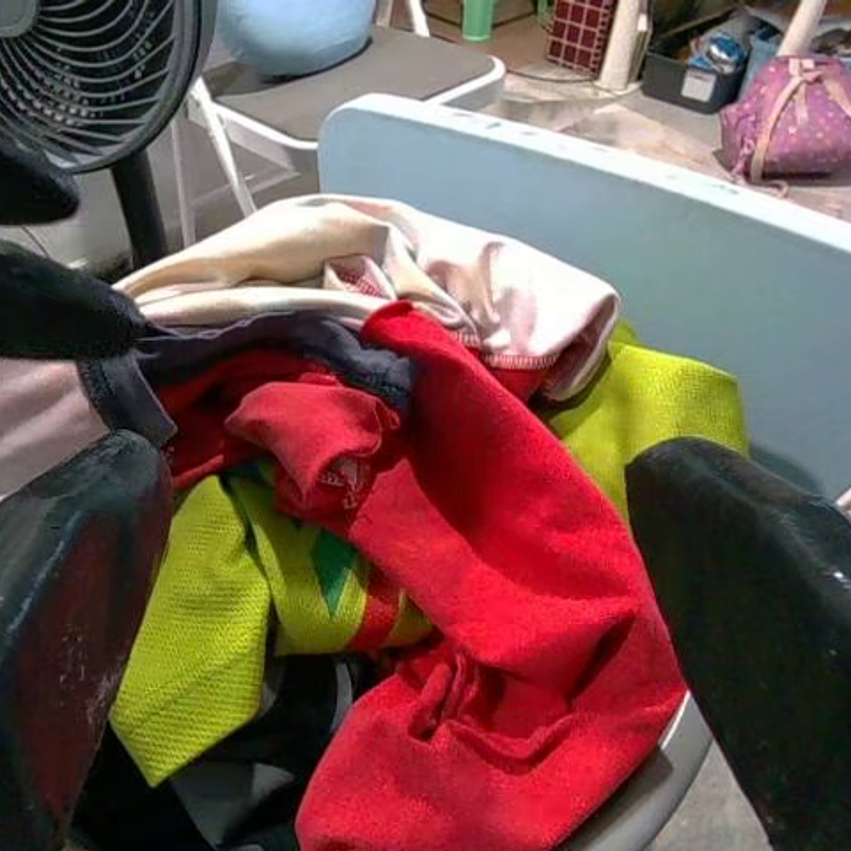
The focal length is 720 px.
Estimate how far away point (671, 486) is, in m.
0.091
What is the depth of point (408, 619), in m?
0.249
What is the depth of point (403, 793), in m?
0.218
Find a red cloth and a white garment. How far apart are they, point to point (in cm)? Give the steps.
Red cloth: at (507, 726), depth ≈ 23.7 cm
White garment: at (337, 256), depth ≈ 32.3 cm
Offset across the image ≈ 18.5 cm
Depth offset = 32.3 − 23.7 = 8.6 cm
Distance = √(offset across the image² + depth offset²) = √(18.5² + 8.6²) = 20.4 cm
